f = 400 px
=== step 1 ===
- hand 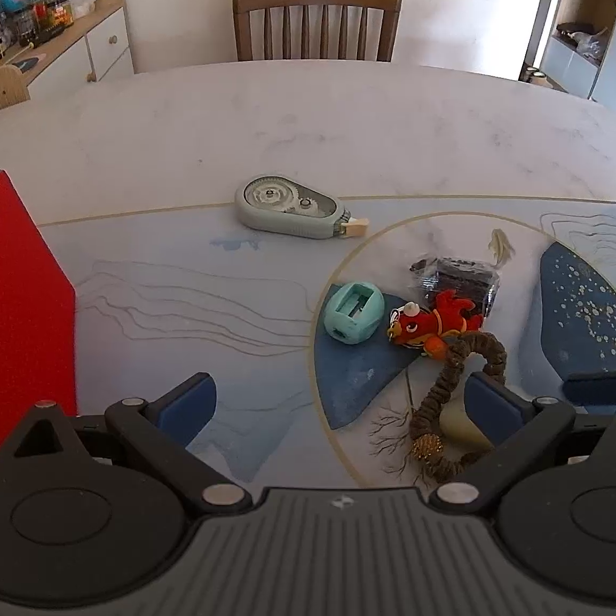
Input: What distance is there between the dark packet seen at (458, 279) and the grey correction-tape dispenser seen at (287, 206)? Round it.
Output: 13 cm
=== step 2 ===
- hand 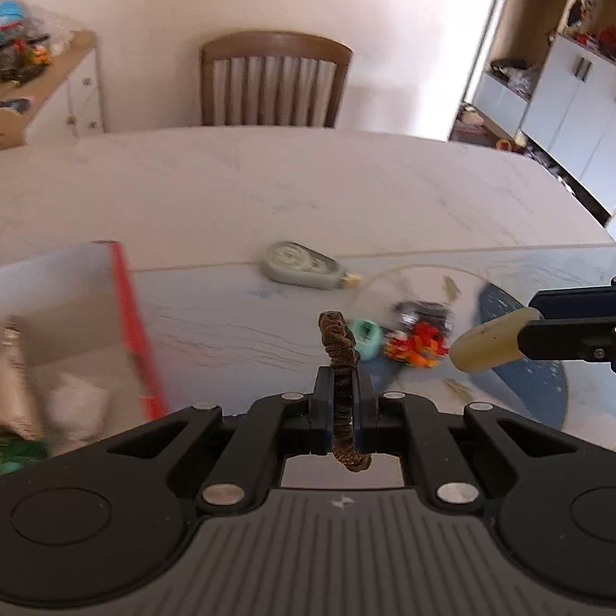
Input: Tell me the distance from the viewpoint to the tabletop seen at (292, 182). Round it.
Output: 50 cm
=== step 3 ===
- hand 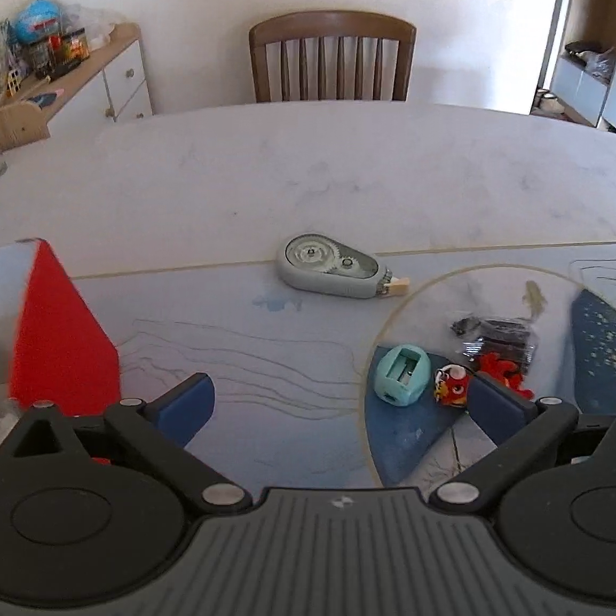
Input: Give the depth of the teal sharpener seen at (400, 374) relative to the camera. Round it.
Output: 22 cm
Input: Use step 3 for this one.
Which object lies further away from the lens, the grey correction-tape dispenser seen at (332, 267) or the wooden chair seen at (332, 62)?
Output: the wooden chair
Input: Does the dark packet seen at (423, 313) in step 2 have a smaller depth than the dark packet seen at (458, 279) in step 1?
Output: no
